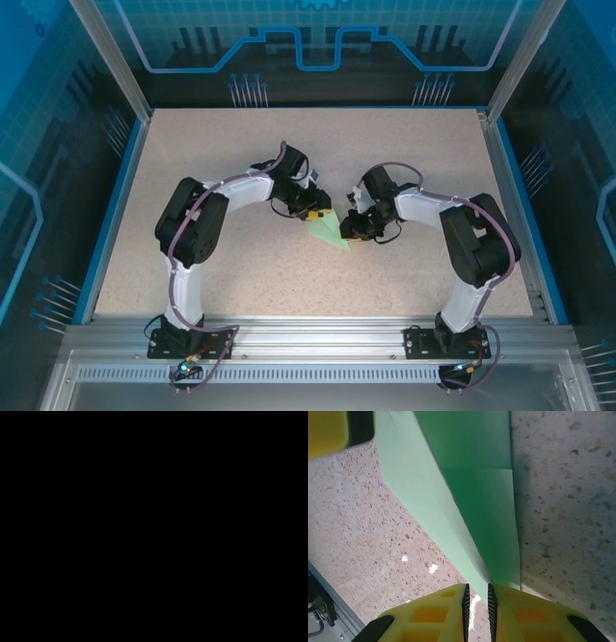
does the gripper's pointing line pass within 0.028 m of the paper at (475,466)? no
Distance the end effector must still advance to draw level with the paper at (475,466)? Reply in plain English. That'd be 0.017 m.
